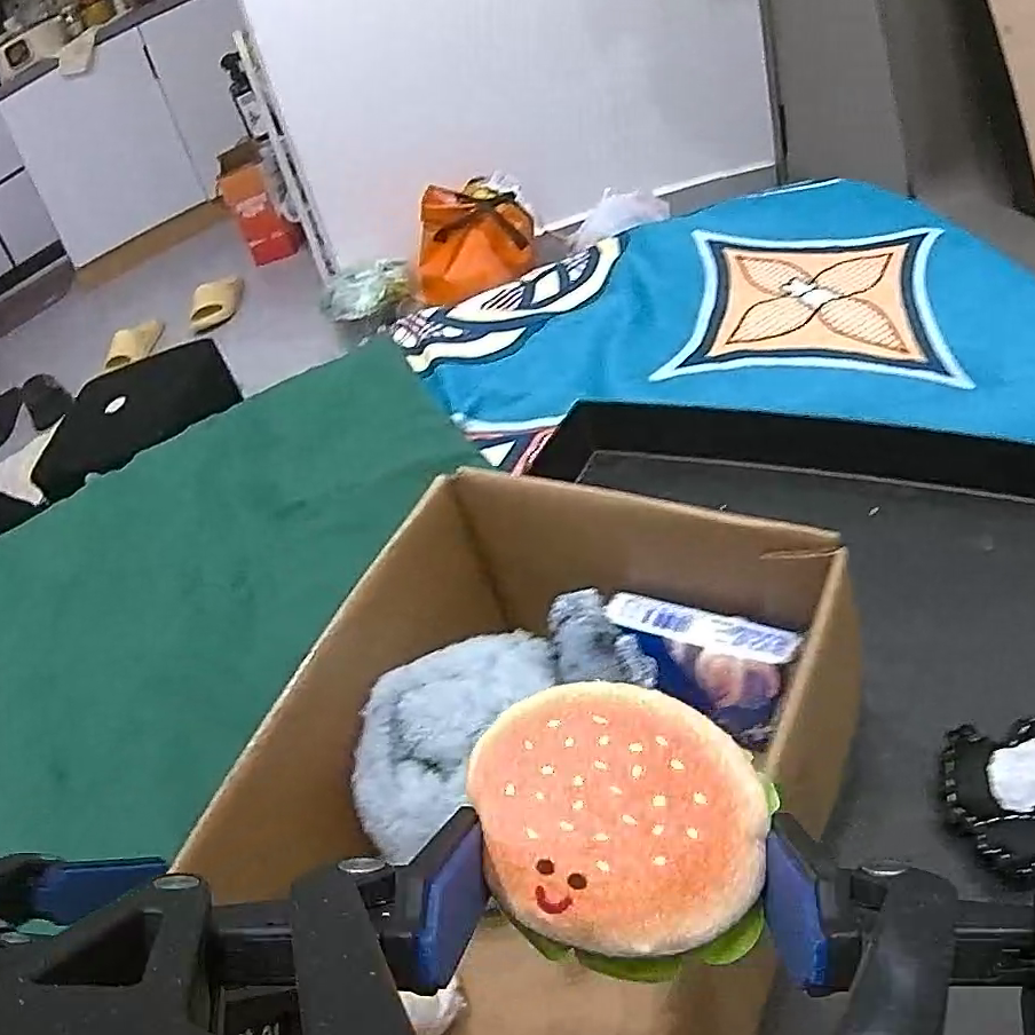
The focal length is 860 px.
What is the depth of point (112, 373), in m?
1.11
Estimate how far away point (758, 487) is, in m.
0.40
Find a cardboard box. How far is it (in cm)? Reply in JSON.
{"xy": [281, 772], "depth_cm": 24.2}
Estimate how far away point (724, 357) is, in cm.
47.5
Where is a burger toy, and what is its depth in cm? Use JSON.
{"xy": [618, 840], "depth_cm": 11.9}
